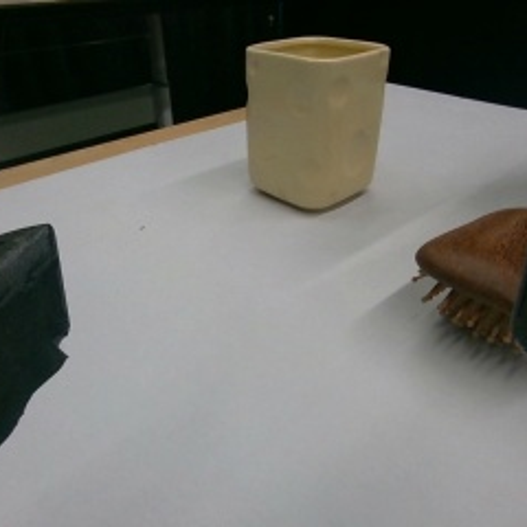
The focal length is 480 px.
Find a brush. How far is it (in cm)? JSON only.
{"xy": [471, 258], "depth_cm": 23.0}
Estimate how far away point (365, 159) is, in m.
0.36
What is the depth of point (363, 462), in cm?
18.1
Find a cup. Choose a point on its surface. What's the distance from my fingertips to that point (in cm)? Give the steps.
Where the fingertips would meet: at (300, 291), depth ≈ 11.2 cm
Cup: at (317, 75), depth ≈ 30.0 cm
Forward = object depth - fingertip depth = 30.0 - 11.2 = 18.8 cm
Right of the fingertips ≈ 2.9 cm
Down from the fingertips ≈ -12.5 cm
Total distance = √(forward² + right² + down²) = √(18.8² + 2.9² + (-12.5)²) = 22.8 cm
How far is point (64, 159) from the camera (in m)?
0.48
